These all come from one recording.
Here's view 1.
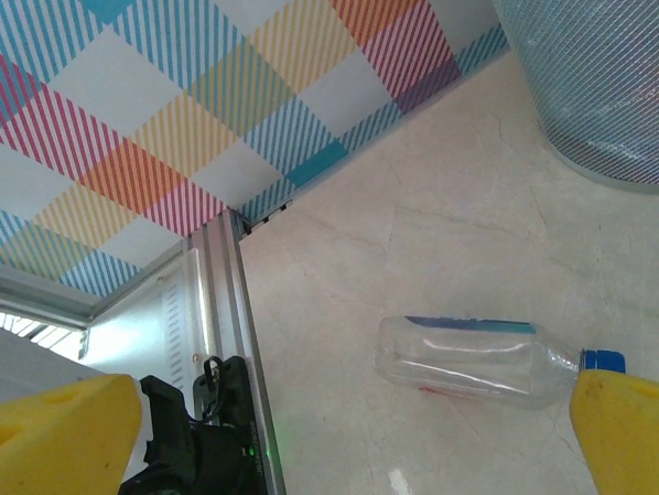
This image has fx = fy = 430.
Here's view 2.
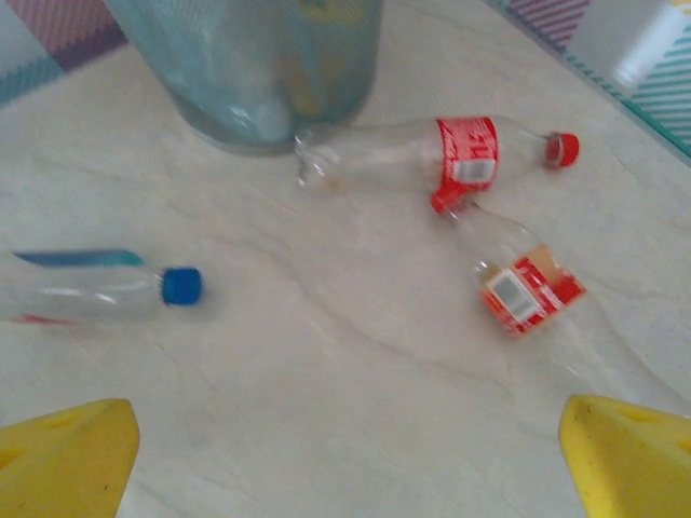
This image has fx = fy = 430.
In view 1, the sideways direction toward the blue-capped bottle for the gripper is right.
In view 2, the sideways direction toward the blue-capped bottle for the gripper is left.
